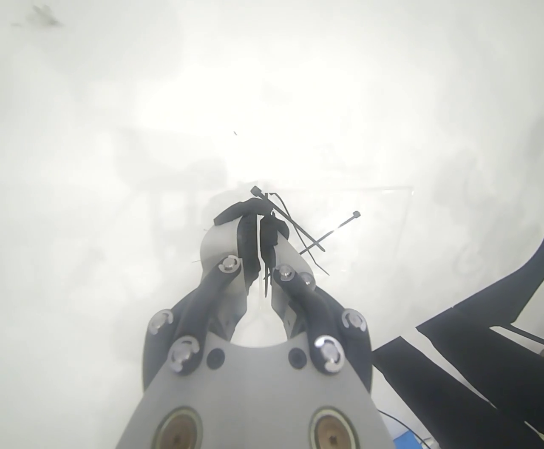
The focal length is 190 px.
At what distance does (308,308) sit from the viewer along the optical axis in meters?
0.075

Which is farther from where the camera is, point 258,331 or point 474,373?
point 474,373

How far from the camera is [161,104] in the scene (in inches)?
4.78

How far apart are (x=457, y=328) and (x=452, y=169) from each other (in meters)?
0.704

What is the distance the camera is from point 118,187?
0.129 metres

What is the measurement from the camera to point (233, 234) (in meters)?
0.112

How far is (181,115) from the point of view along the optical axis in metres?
0.126

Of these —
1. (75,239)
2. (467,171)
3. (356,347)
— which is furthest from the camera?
(467,171)

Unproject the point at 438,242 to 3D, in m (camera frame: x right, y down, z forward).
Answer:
(0.220, 0.025, 0.235)

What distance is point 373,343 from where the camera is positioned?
10.78 inches

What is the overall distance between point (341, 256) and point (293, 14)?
199 millimetres

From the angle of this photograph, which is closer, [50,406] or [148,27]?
[148,27]

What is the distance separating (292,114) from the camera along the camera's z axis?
0.143 m

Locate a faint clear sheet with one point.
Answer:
(383, 189)

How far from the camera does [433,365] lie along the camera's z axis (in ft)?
1.965

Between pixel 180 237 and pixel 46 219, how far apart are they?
83mm

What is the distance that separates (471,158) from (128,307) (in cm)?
36.7

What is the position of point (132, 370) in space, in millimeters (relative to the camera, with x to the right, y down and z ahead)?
(-122, 140, 179)
